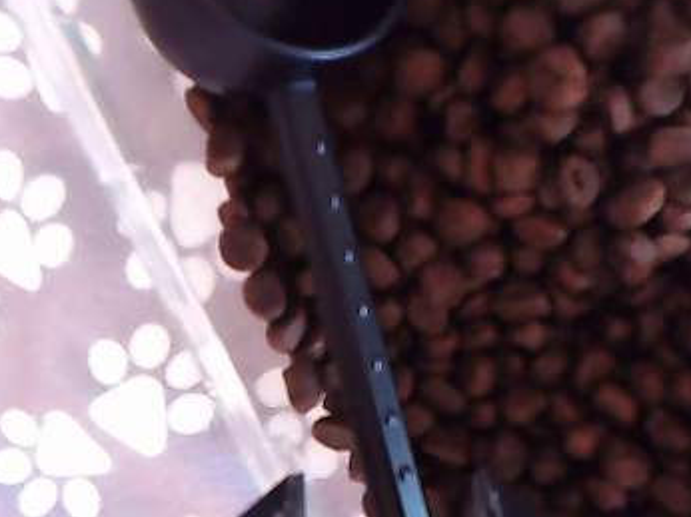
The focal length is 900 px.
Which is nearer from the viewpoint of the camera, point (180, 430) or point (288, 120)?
point (288, 120)

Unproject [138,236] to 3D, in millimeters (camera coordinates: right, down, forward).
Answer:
(-50, -5, 219)

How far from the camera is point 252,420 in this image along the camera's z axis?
21.9 centimetres

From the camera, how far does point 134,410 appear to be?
0.225m

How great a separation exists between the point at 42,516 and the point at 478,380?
5.14 inches

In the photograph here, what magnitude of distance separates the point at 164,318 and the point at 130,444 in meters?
0.034

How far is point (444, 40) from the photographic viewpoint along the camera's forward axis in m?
0.163

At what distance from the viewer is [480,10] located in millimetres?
159

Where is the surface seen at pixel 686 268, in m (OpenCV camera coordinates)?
(0.063, 0.002, 0.168)

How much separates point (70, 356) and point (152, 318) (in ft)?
0.080

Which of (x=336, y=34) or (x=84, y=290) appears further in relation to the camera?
(x=84, y=290)

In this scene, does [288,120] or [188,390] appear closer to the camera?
[288,120]

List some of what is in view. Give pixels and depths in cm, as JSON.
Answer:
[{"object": "black plastic measuring scoop", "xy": [306, 114], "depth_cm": 15.4}]

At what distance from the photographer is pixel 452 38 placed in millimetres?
163

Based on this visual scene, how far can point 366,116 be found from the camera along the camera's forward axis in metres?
0.170

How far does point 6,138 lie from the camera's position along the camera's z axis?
22.2 centimetres

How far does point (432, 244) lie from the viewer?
16.6 centimetres
